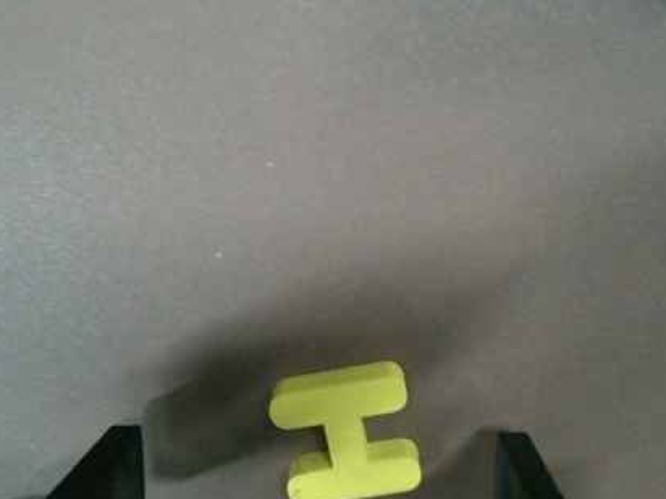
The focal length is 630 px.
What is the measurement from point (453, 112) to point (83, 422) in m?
0.114

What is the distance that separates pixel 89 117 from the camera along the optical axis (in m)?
0.139

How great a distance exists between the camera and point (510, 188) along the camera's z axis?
13.6 cm

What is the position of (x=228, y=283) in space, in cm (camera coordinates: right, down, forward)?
(-2.4, 0.8, 14.5)

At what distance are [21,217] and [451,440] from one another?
0.370ft

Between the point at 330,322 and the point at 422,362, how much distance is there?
2.4cm

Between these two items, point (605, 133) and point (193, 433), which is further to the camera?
point (193, 433)

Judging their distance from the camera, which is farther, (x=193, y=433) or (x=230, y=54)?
(x=193, y=433)

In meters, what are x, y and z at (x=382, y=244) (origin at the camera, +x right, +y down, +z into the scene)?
(0.011, -0.001, 0.141)

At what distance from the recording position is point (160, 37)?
134mm

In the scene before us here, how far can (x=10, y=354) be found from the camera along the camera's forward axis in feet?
0.499

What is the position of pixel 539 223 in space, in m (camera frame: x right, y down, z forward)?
(0.046, -0.006, 0.138)

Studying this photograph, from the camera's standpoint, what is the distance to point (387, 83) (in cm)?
13.3

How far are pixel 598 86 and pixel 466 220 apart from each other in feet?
0.132

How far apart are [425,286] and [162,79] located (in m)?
0.074

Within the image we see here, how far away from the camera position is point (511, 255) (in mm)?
140

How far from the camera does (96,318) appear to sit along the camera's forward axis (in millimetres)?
149

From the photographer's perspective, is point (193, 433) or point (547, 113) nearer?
point (547, 113)

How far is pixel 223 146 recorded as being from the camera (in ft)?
0.454

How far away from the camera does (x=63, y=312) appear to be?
14.9cm

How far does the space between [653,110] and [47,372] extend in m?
0.151
